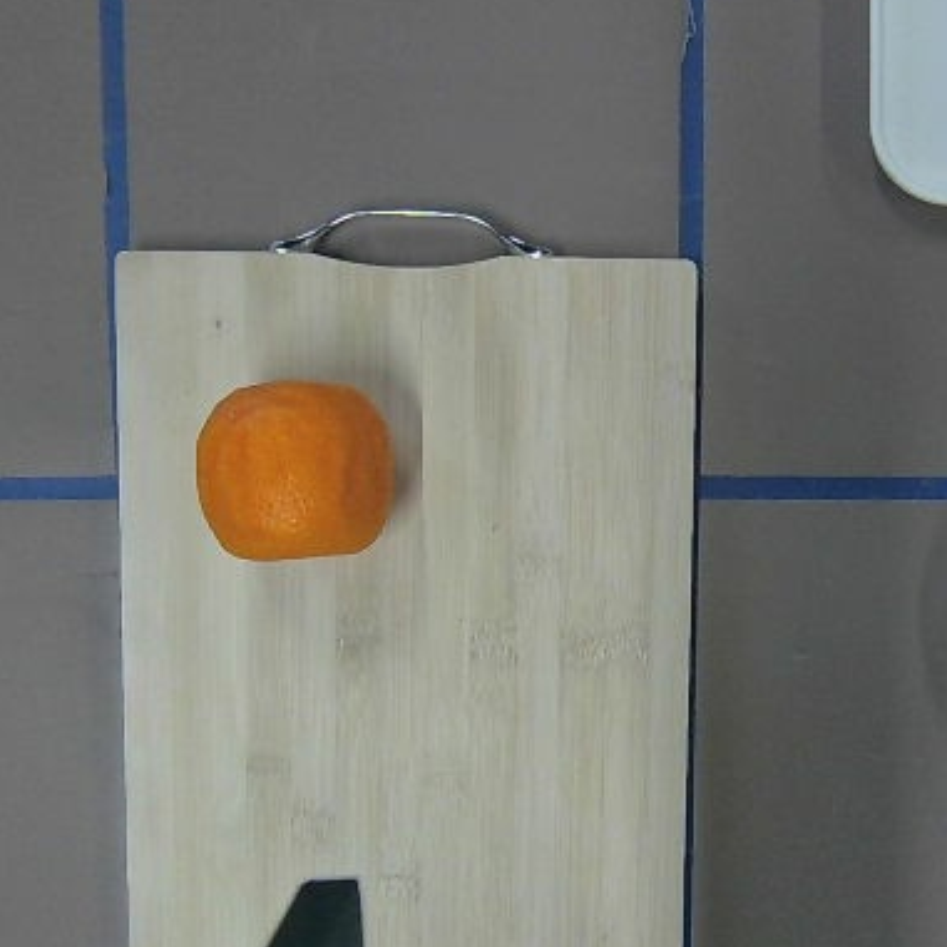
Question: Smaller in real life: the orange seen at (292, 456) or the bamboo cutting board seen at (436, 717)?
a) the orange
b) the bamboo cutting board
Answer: a)

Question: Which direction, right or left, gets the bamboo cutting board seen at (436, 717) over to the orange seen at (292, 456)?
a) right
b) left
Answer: b)

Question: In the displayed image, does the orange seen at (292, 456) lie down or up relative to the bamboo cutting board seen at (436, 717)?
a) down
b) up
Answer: b)

